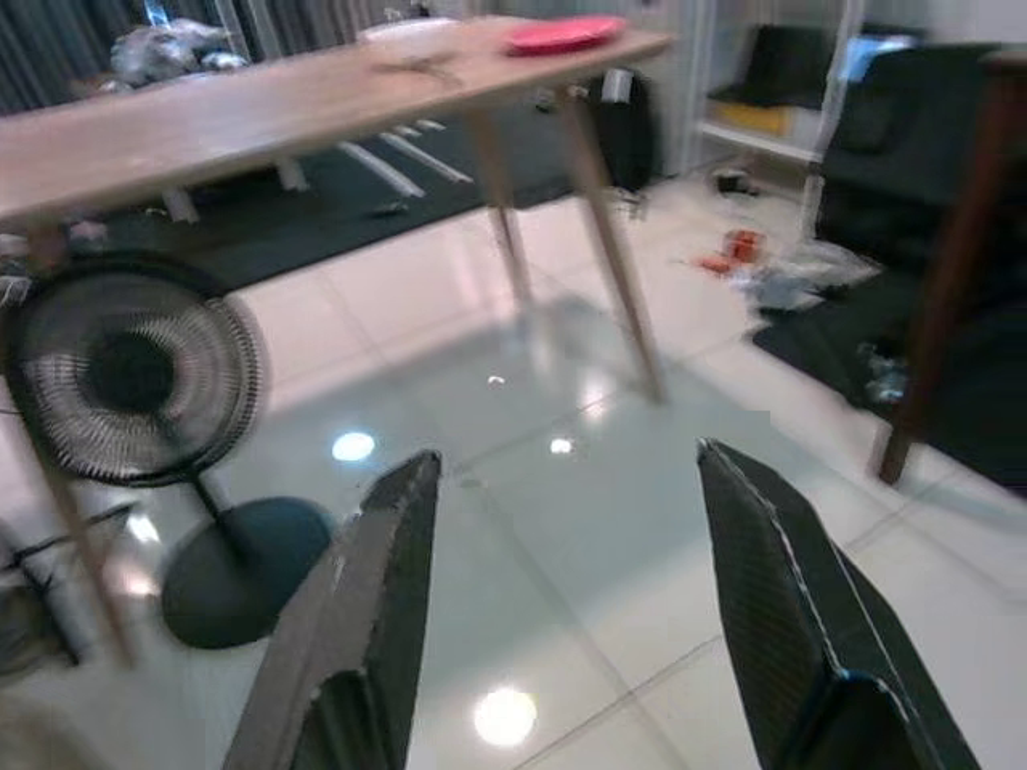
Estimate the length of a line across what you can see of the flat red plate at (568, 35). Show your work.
Actual size ~ 16.7 cm
Opposite edges: (507, 44), (623, 28)
Size in the image = sqrt((623 - 507)**2 + (44 - 28)**2) = 117 px
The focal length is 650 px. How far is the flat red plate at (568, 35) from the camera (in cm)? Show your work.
Distance = focal length * actual size / size in the image = 650 * 16.7 / 117 = 92.8 cm
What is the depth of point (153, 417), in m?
0.83
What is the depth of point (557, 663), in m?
0.88
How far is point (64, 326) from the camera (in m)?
0.79
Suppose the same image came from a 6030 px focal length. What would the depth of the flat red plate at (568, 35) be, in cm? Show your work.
Distance = focal length * actual size / size in the image = 6030 * 16.7 / 117 = 860.7 cm
